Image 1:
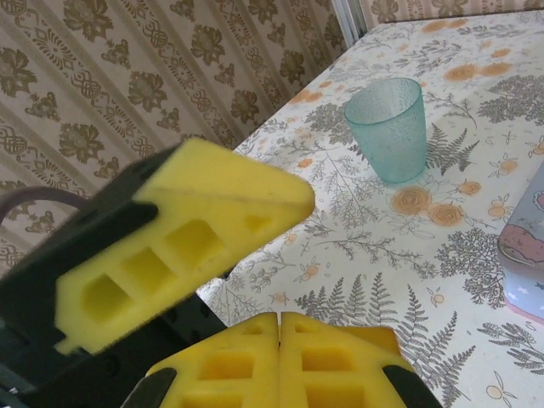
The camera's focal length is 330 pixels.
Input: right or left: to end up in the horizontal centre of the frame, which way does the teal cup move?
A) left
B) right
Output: A) left
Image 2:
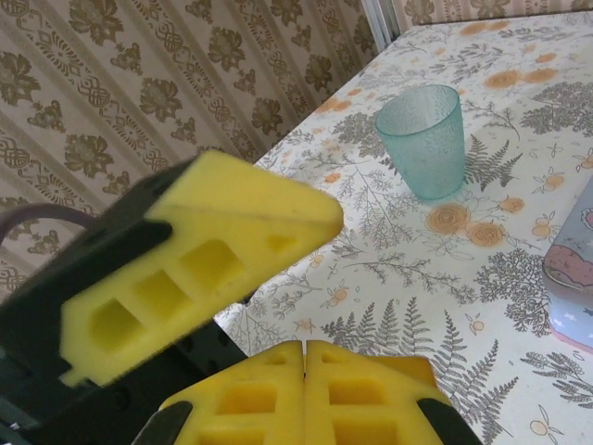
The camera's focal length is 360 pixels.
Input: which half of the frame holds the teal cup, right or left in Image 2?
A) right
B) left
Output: A) right
